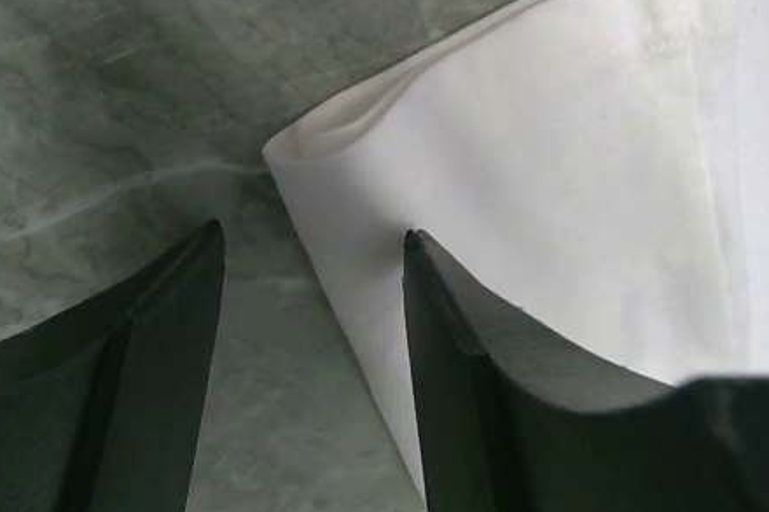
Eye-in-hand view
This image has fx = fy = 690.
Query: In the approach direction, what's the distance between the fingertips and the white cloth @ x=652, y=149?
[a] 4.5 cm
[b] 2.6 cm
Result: [a] 4.5 cm
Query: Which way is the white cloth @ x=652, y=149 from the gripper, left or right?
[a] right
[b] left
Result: [a] right
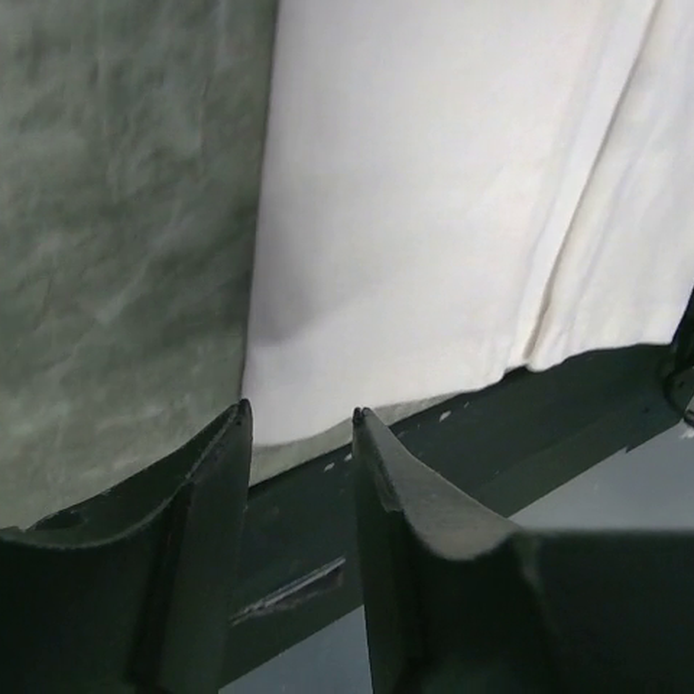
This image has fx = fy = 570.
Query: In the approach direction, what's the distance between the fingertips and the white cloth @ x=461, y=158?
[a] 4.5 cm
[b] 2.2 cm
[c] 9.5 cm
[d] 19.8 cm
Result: [c] 9.5 cm
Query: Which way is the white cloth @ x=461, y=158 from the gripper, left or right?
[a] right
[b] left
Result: [a] right
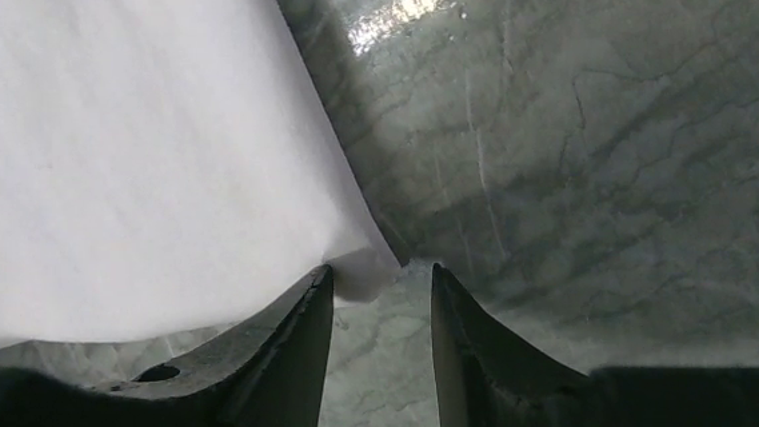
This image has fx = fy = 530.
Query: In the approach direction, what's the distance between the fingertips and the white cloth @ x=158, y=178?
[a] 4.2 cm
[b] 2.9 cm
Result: [b] 2.9 cm
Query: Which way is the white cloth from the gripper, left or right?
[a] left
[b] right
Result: [a] left
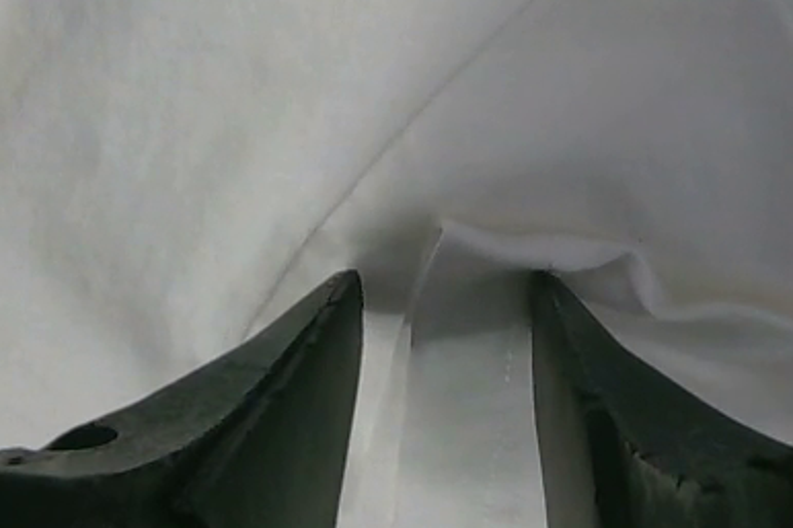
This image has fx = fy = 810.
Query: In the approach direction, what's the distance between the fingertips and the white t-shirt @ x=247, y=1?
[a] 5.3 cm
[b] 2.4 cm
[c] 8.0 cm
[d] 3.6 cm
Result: [d] 3.6 cm
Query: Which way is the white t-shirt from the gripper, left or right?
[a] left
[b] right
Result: [a] left
